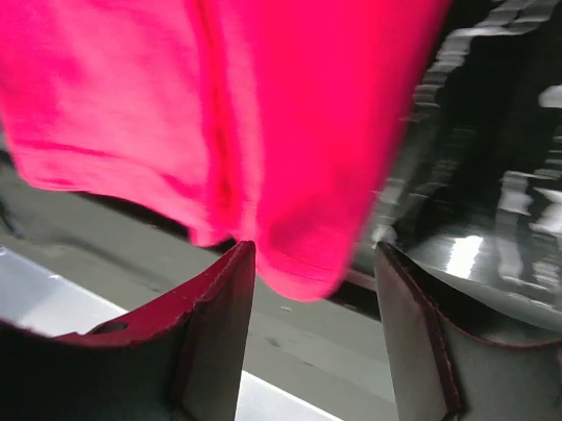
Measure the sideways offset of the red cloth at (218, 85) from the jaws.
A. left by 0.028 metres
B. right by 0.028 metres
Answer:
A
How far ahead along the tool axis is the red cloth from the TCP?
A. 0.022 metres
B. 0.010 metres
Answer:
A
